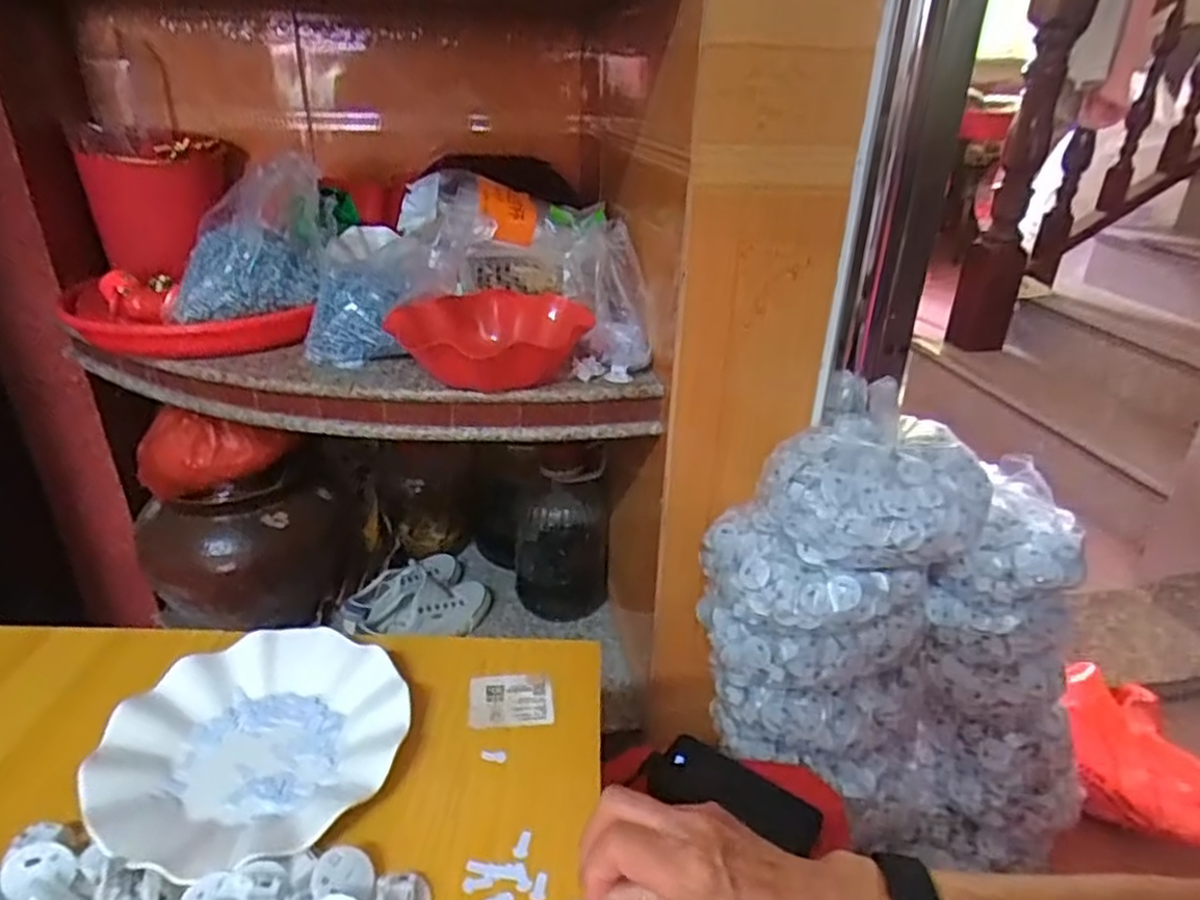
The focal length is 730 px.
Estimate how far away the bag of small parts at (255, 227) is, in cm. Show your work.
Opposite edges: (260, 162), (259, 315)
True size ≈ 18.7 cm
Size in pixels = √((260 - 259)² + (315 - 162)²) = 153 px
Depth = focal length · true size / size in pixels = 730 · 18.7 / 153 = 89.2 cm
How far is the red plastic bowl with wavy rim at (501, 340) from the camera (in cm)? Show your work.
Opposite edges: (383, 325), (593, 325)
True size ≈ 24.8 cm
Size in pixels = 593 - 383 = 210 px
Depth = focal length · true size / size in pixels = 730 · 24.8 / 210 = 86.2 cm
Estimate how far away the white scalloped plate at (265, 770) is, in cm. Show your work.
Opposite edges: (82, 816), (411, 694)
True size ≈ 22.6 cm
Size in pixels = √((411 - 82)² + (816 - 694)²) = 351 px
Depth = focal length · true size / size in pixels = 730 · 22.6 / 351 = 47.0 cm
